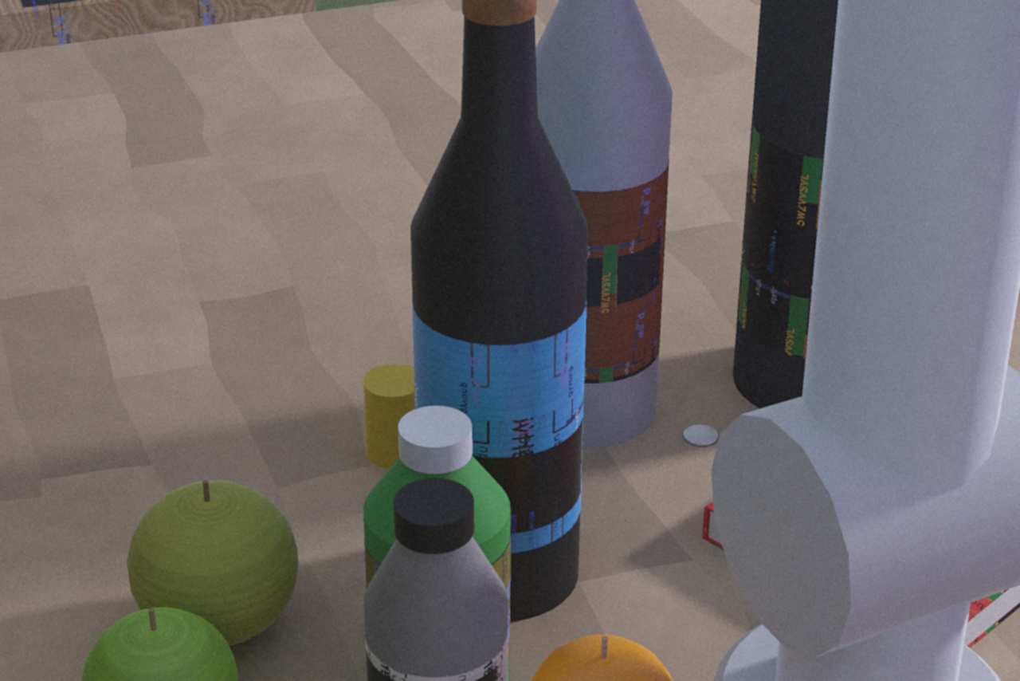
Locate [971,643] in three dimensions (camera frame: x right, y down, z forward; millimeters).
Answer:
(209, 138, 889)

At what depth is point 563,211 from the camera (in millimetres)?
815

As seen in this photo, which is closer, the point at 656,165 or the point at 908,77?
the point at 908,77

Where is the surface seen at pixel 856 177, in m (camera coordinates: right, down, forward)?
(0.117, -0.055, 0.662)

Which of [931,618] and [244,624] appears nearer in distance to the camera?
[931,618]

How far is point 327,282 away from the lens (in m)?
1.17

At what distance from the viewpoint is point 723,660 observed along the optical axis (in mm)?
832

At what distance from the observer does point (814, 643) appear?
0.73 m

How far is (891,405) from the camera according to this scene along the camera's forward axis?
69.3 centimetres

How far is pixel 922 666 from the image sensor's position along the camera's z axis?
757mm

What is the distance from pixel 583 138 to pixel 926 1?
0.33 m

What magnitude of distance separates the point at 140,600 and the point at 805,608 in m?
0.30

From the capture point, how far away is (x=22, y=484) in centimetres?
99.3

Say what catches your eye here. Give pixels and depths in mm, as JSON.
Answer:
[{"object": "coin", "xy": [700, 435], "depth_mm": 1028}]

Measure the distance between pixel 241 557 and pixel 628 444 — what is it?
0.830ft

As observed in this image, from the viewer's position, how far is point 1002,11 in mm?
616

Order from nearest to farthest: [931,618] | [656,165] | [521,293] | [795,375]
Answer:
[931,618] → [521,293] → [656,165] → [795,375]

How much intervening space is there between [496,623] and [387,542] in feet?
0.26
